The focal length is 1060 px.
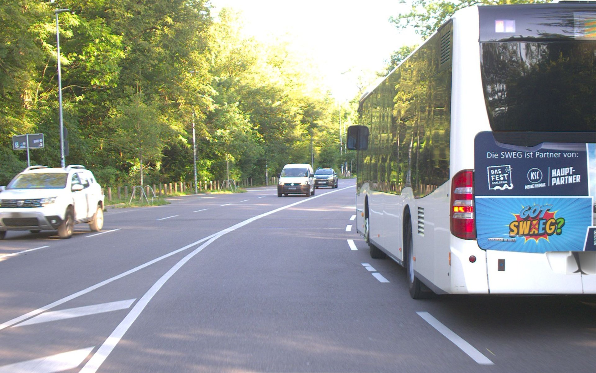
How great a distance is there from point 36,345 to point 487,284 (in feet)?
13.3

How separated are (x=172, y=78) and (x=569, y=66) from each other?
56348 mm

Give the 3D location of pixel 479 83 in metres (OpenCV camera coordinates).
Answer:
(1.43, -0.77, 8.28)

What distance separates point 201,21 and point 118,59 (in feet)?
24.3

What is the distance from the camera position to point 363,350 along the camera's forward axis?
9048mm

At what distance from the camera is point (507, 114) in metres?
8.21

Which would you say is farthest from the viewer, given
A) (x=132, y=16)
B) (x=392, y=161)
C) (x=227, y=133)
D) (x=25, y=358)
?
(x=227, y=133)

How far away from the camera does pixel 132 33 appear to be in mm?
61359

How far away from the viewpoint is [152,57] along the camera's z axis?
62.4 m

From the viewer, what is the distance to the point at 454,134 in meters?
9.63

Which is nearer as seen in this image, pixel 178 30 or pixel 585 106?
pixel 585 106

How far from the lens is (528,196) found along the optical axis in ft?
26.9

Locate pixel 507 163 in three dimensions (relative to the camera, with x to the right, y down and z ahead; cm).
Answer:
(163, -15, 821)

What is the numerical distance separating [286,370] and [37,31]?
42.5m

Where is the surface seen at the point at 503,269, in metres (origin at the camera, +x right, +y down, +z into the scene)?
(1.60, 0.66, 8.21)

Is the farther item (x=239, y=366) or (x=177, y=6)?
(x=177, y=6)

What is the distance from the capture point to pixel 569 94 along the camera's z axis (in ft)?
26.9

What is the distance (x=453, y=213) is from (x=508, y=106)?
60.6 inches

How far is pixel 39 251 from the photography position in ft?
66.6

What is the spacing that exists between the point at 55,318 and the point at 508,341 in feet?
15.6

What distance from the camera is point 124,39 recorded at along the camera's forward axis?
58.4m

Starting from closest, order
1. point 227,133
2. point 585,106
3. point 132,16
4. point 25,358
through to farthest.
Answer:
point 585,106
point 25,358
point 132,16
point 227,133

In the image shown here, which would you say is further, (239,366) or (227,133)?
(227,133)
